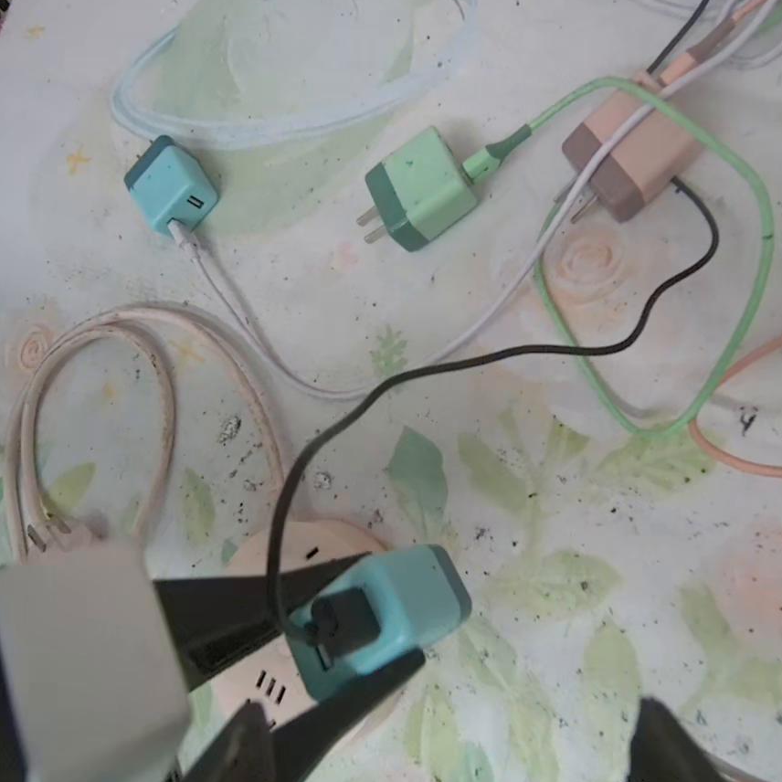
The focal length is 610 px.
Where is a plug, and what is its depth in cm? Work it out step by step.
Pixel: (396, 612)
Opposite edges: (291, 655), (456, 571)
Span in pixels = sqrt((456 - 291)**2 + (655 - 571)**2) = 185 px
True span ~ 5.3 cm
Depth = focal length * true span / span in pixels = 610 * 5.3 / 185 = 17.5 cm
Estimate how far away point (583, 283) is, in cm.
29.3
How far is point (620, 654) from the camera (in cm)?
26.1
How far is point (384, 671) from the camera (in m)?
0.172
